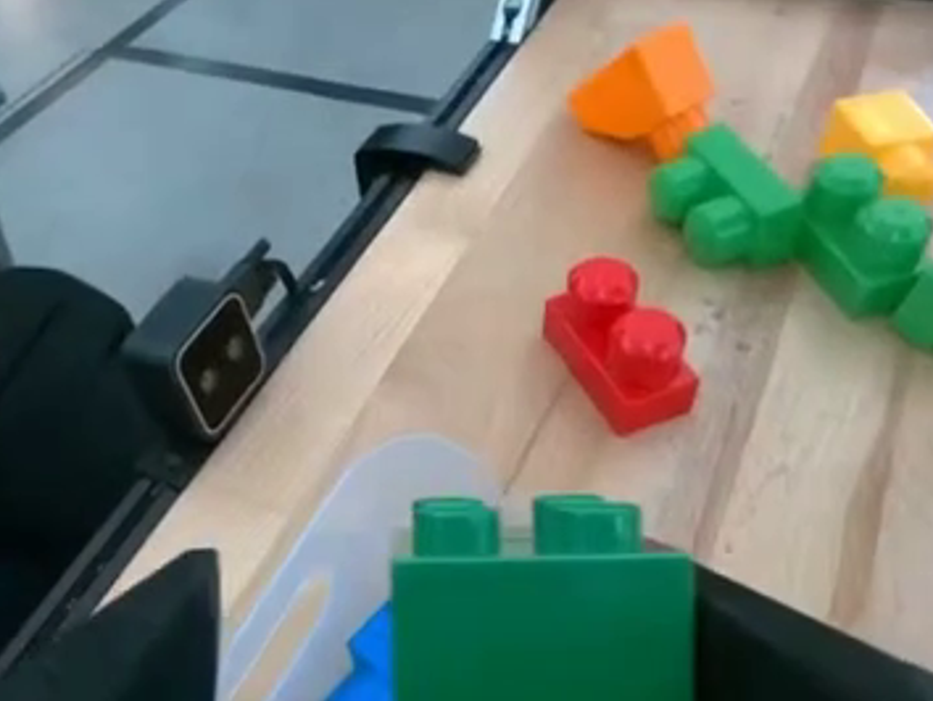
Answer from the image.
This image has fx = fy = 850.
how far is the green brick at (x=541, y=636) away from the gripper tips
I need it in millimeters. 23 mm
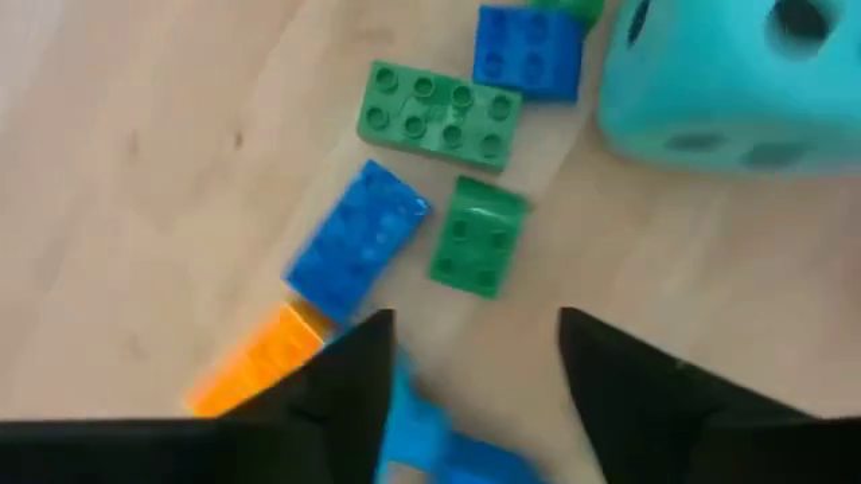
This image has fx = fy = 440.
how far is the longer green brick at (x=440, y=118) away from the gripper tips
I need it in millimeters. 99 mm
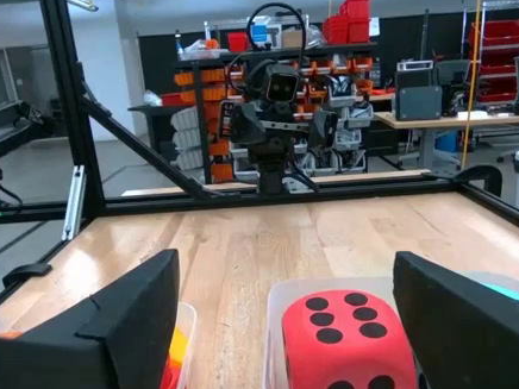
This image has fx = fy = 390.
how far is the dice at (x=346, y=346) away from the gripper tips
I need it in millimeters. 151 mm
